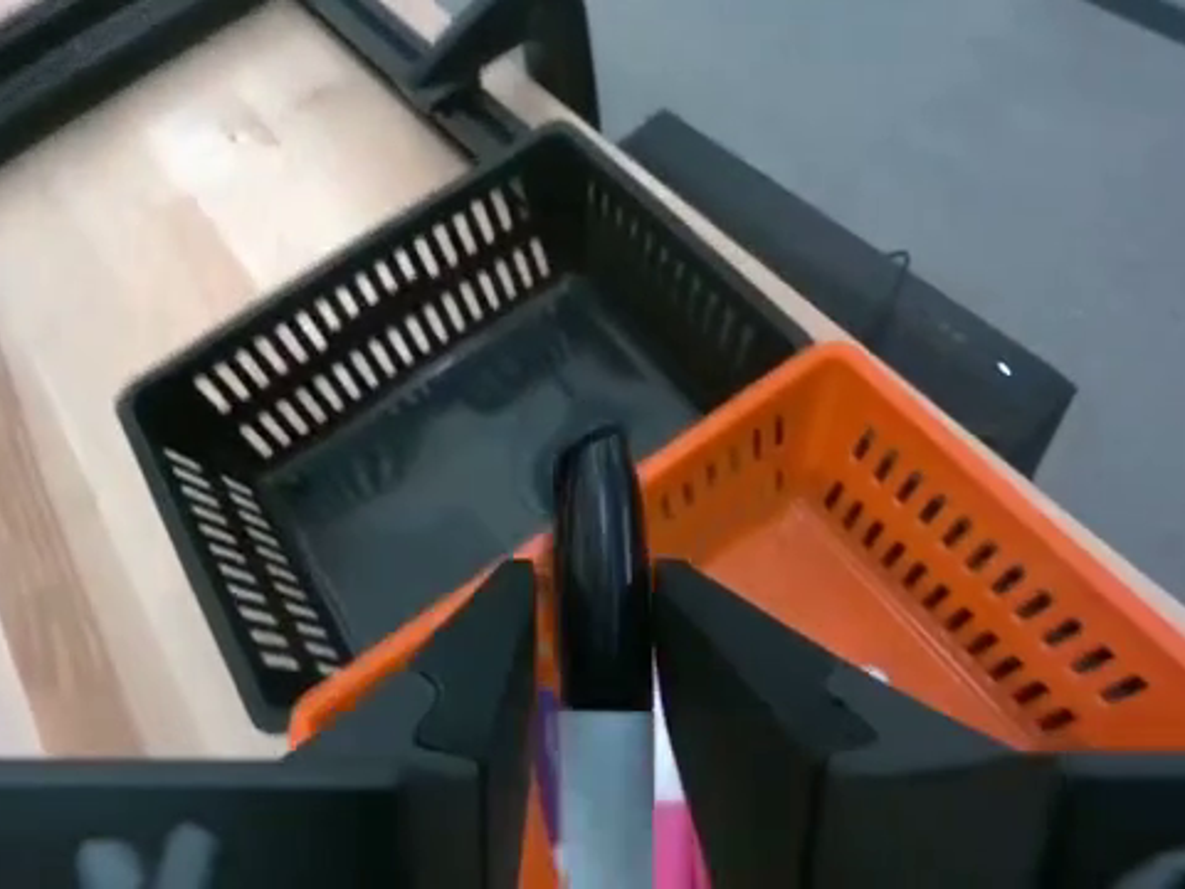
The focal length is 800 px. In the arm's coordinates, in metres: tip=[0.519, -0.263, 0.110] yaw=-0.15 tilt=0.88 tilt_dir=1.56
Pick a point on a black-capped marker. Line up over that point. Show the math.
Black-capped marker: at (593, 581)
Going straight down, the gripper lands at: (593, 584)
Gap right in the image ~ 0.002 m
Gap up in the image ~ -0.004 m
Image right, in the arm's axes = (cos(yaw), sin(yaw)) = (cos(-0.15), sin(-0.15)) = (0.989, -0.149)
Image up, in the arm's axes = (-sin(yaw), cos(yaw)) = (0.149, 0.989)
Move = gap right * image right + gap up * image up = 0.002 * (0.989, -0.149) + (-0.004) * (0.149, 0.989) = (0.001, -0.004) m
Target = tip + move = (0.519, -0.263) + (0.001, -0.004) = (0.520, -0.267) m
Distance to move = sqrt(0.001**2 + (-0.004)**2) = 0.004 m
Lined up before moving (within 0.02 m)? 0.004 < 0.02, so yes
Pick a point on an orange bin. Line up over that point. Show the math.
Orange bin: at (909, 569)
Going straight down, the gripper lands at: (593, 584)
Gap right in the image ~ 0.073 m
Gap up in the image ~ 0.033 m
Image right, in the arm's axes = (cos(yaw), sin(yaw)) = (cos(-0.15), sin(-0.15)) = (0.989, -0.149)
Image up, in the arm's axes = (-sin(yaw), cos(yaw)) = (0.149, 0.989)
Move = gap right * image right + gap up * image up = 0.073 * (0.989, -0.149) + 0.033 * (0.149, 0.989) = (0.077, 0.022) m
Target = tip + move = (0.519, -0.263) + (0.077, 0.022) = (0.596, -0.241) m
Distance to move = sqrt(0.077**2 + 0.022**2) = 0.080 m
Lined up before moving (within 0.02 m)? 0.080 >= 0.02, so no
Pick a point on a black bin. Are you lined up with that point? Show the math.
Black bin: at (364, 423)
Going straight down, the gripper lands at: (593, 584)
Gap right in the image ~ -0.081 m
Gap up in the image ~ 0.099 m
Image right, in the arm's axes = (cos(yaw), sin(yaw)) = (cos(-0.15), sin(-0.15)) = (0.989, -0.149)
Image up, in the arm's axes = (-sin(yaw), cos(yaw)) = (0.149, 0.989)
Move = gap right * image right + gap up * image up = -0.081 * (0.989, -0.149) + 0.099 * (0.149, 0.989) = (-0.065, 0.110) m
Target = tip + move = (0.519, -0.263) + (-0.065, 0.110) = (0.454, -0.153) m
Distance to move = sqrt((-0.065)**2 + 0.110**2) = 0.128 m
Lined up (within 0.02 m)? 0.128 >= 0.02, so no
